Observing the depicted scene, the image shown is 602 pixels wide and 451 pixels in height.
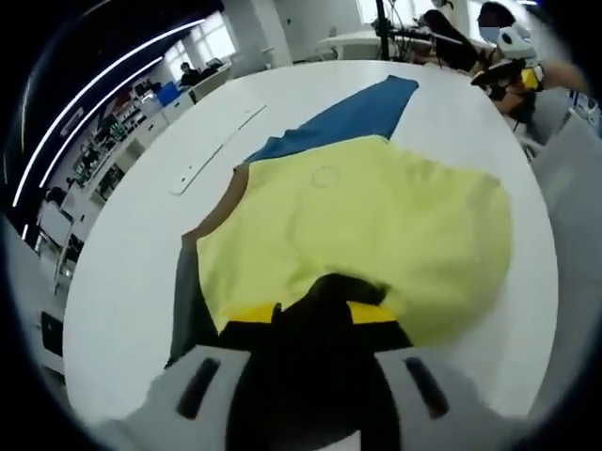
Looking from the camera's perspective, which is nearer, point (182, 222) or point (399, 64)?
point (182, 222)

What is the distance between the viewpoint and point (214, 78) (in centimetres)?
193.6

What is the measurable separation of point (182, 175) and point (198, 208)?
0.135 m

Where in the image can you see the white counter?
(123, 281)

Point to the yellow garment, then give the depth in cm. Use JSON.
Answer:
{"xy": [375, 236], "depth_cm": 15.6}

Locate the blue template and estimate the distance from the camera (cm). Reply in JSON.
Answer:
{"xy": [347, 118], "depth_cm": 28.5}

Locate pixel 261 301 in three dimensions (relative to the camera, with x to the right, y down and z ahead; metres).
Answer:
(-0.041, 0.067, 0.151)

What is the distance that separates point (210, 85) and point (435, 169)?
291.1cm

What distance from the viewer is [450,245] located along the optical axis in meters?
0.117

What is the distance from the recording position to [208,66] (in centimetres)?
264.6

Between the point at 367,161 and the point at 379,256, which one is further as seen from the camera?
the point at 367,161

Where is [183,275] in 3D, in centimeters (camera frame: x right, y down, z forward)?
(-13.5, 5.9, 17.5)

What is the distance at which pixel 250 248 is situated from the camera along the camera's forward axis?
0.589 feet

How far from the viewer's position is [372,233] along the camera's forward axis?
15.8cm

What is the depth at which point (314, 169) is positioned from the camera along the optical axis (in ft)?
0.738

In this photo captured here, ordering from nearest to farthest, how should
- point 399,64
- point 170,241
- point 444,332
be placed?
point 444,332
point 170,241
point 399,64

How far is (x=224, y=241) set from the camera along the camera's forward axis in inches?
7.31

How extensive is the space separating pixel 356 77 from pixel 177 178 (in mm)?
495

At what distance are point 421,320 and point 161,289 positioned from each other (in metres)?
0.284

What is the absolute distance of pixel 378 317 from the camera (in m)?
0.091
